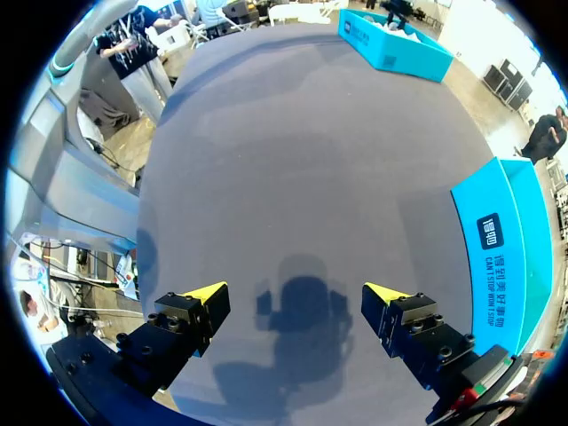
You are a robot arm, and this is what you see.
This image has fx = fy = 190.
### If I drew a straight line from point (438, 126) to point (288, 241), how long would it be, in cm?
About 46 cm

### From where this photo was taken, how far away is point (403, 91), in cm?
About 36 cm

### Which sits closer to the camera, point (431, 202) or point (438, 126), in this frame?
Point (431, 202)

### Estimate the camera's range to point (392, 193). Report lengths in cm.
About 28 cm

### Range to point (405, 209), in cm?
About 27 cm

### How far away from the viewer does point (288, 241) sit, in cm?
About 27 cm

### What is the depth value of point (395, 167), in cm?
About 30 cm

